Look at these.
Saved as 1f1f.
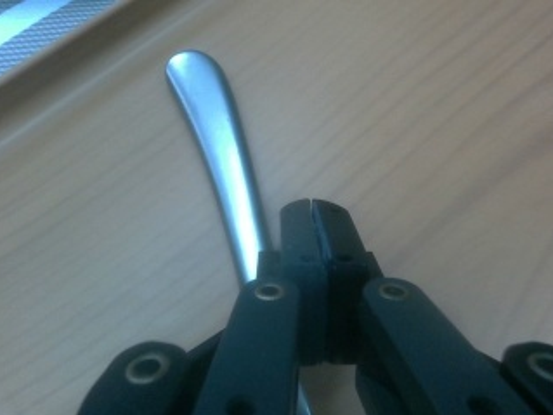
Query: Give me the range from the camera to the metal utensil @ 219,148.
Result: I'd say 118 mm.
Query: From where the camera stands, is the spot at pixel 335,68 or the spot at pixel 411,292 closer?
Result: The spot at pixel 411,292 is nearer the lens.
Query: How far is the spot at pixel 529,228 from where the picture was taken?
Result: It's 122 mm away.
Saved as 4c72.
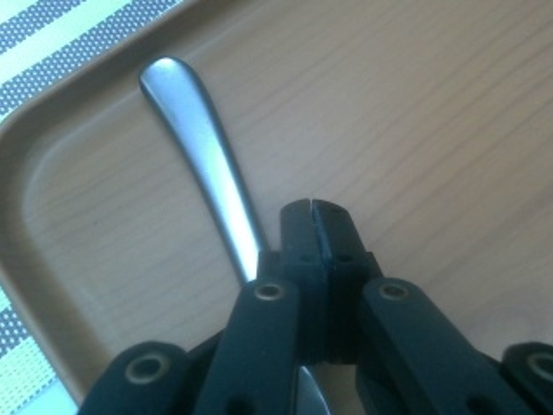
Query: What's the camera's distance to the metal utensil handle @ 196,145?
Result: It's 118 mm away.
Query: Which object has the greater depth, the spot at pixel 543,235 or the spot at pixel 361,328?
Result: The spot at pixel 543,235 is further away.
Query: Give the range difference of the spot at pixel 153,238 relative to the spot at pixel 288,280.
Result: Just about 40 mm.
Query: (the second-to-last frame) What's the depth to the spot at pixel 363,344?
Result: Approximately 74 mm.
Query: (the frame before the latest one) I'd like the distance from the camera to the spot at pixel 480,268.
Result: That's 117 mm.
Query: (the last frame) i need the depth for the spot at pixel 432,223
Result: Around 118 mm.
